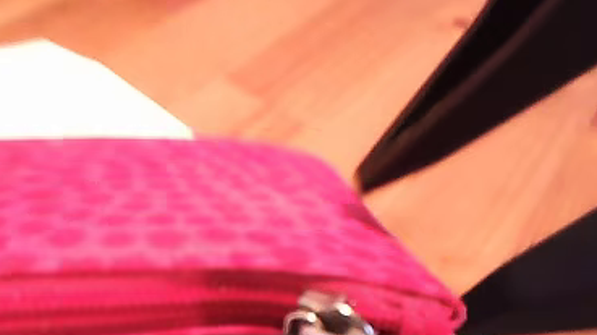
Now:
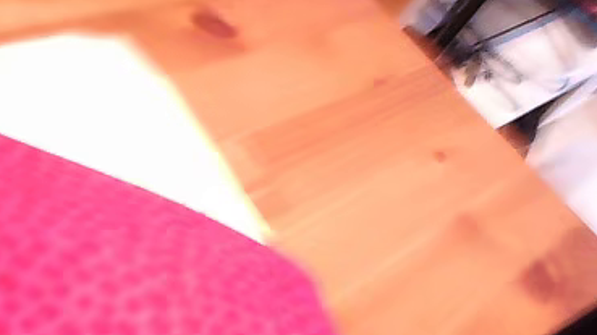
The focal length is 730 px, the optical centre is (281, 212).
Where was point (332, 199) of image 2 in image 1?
[348, 103]
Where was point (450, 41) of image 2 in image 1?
out of view
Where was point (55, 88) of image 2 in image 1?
[4, 90]
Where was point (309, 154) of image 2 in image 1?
[308, 68]
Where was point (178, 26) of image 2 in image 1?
out of view
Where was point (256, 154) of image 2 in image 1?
[247, 86]
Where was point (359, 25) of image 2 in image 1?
out of view
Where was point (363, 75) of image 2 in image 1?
out of view
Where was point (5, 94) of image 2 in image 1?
out of view
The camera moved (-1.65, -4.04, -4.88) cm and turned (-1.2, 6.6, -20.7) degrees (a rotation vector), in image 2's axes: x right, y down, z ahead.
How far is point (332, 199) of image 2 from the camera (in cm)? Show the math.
Same point in image 1: (348, 103)
Lens distortion: small
With the camera's turn undone = (348, 103) rotated by (1.2, -6.6, 20.7) degrees = (302, 104)
Disparity in y = 104 − 199 = -95 px
Pixels from centre = 104 − 212 = -108 px
Depth = (focal length × move down − pixels from centre × move ahead) ÷ disparity = (730 × (-4.04) − (-108) × (-4.88)) ÷ (-95) = (-2949.2 − 527.04) ÷ (-95) = -3476.24 ÷ (-95) = 36.6 cm
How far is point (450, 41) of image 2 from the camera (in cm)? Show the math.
Same point in image 1: out of view, so can't triangulate
Depth ≈ 122.2 cm
